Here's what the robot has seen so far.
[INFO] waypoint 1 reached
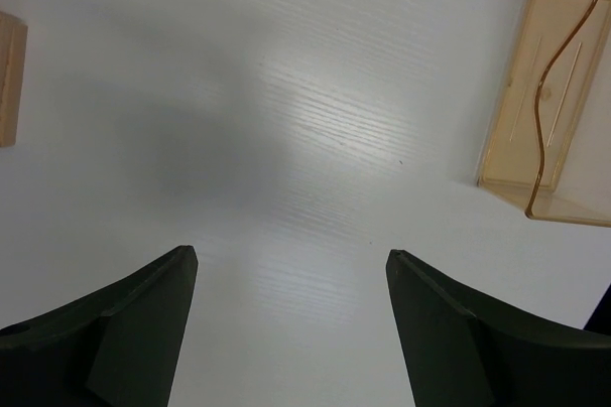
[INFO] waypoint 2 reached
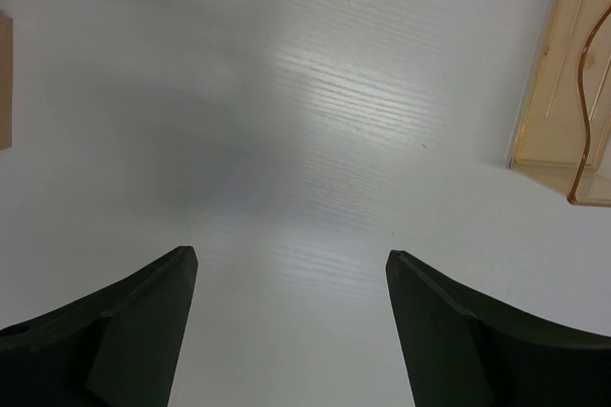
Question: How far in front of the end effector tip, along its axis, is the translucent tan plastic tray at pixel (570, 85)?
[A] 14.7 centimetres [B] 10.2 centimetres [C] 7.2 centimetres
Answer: A

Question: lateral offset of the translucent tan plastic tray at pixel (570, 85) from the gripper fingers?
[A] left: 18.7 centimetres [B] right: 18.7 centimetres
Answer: B

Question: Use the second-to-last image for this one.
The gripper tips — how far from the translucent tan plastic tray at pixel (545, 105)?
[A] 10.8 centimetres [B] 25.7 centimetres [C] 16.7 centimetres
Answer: B

